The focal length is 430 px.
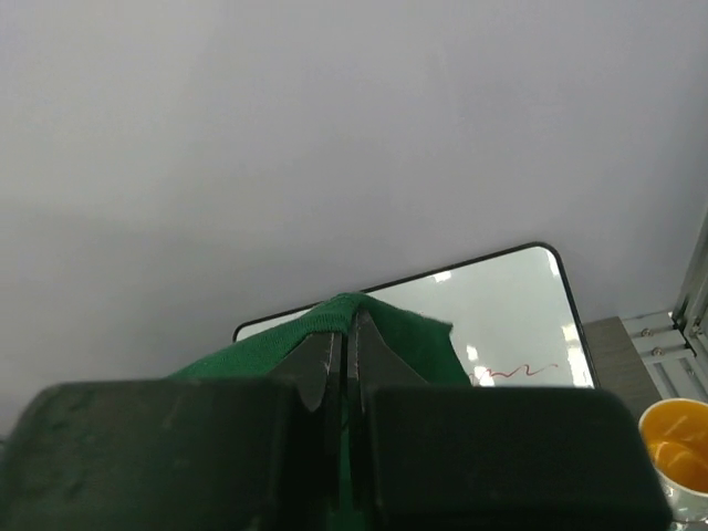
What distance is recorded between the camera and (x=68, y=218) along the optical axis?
43.0 cm

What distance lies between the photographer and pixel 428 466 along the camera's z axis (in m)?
0.031

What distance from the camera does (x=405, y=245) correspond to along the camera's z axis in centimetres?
48.2

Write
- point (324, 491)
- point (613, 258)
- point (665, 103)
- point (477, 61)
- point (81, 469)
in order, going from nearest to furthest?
point (81, 469)
point (324, 491)
point (477, 61)
point (665, 103)
point (613, 258)

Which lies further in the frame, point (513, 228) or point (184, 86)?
point (513, 228)

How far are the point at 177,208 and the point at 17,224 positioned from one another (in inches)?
6.52

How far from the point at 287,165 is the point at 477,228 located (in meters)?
0.213

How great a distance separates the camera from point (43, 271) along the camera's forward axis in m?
0.486

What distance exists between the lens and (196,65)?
323 millimetres

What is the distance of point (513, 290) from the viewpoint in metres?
0.482

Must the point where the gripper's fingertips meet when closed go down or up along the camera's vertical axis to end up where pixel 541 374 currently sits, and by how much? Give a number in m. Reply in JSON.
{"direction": "down", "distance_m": 0.103}

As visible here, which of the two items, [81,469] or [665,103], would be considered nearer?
[81,469]

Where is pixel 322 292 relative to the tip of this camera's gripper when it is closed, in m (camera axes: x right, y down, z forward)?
(-0.039, 0.016, 0.390)

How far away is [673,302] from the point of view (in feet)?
1.942

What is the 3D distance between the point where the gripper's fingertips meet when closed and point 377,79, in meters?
0.249

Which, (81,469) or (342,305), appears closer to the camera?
(81,469)

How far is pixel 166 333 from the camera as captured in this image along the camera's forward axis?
23.24 inches

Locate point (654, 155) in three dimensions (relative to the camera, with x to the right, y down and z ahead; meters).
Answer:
(0.281, -0.103, 0.403)

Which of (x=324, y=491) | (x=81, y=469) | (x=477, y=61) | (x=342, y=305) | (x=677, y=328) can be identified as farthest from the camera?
(x=677, y=328)

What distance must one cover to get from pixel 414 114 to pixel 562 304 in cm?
26.7

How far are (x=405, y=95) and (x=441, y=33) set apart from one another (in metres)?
0.053

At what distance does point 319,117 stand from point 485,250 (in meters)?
0.246

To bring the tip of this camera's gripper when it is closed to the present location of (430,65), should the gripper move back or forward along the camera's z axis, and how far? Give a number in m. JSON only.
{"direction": "forward", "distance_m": 0.181}

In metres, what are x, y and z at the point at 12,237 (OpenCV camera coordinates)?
(-0.356, -0.029, 0.445)

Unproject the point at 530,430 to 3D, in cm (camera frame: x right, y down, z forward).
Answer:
(1.3, 1.3, 3.3)

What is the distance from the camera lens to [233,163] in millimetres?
390

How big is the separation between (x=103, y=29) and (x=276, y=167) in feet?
0.527
